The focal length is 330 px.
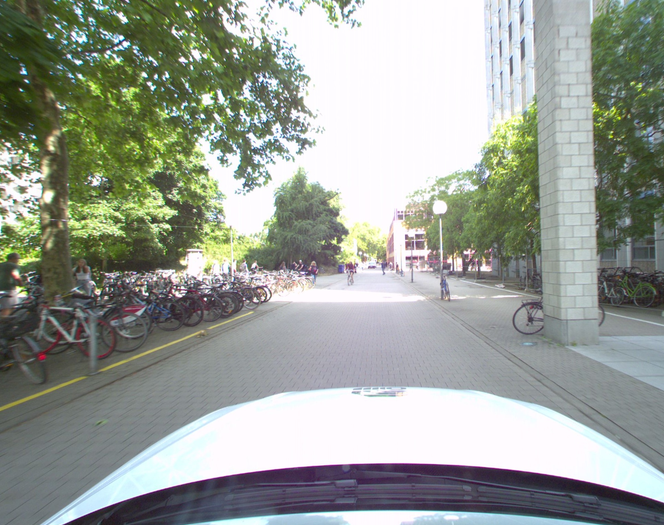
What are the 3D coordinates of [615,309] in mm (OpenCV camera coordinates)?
(8183, 1347, 8648)

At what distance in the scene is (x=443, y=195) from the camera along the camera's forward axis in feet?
135

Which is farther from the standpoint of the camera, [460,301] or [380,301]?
[380,301]

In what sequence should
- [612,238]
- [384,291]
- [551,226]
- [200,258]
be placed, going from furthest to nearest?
[200,258] → [384,291] → [612,238] → [551,226]

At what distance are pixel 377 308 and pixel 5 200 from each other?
12264mm

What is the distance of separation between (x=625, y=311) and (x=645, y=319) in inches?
54.9

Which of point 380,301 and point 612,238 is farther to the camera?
point 380,301

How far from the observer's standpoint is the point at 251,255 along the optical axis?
119ft

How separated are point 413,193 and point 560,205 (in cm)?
4017

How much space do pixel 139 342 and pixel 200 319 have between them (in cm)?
193

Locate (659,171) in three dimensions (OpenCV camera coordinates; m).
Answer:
(7.84, -2.15, 7.02)

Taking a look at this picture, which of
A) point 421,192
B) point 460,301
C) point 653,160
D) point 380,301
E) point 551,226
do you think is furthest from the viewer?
point 421,192

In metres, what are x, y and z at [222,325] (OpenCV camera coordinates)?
(-2.70, 1.56, 8.86)

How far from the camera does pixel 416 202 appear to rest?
4371 cm

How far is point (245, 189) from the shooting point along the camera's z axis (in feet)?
33.5

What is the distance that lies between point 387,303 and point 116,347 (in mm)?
8725

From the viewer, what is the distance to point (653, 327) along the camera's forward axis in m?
6.19

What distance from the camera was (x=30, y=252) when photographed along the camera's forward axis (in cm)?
2276

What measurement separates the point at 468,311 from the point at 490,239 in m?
8.99

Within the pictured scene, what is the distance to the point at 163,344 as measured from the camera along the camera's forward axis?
693 cm

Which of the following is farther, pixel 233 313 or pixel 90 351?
pixel 233 313

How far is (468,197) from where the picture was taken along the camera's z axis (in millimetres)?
26481

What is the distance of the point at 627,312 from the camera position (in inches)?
321
